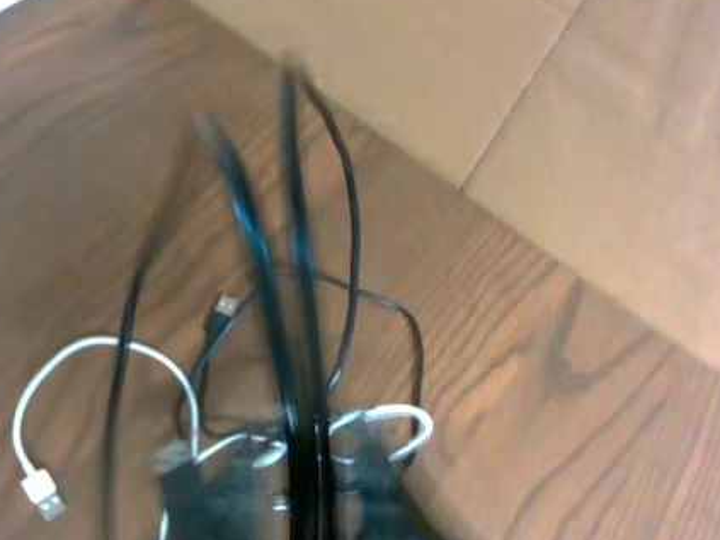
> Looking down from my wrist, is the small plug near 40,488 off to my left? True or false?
True.
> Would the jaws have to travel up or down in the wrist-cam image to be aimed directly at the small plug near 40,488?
down
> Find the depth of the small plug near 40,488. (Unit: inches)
13.1
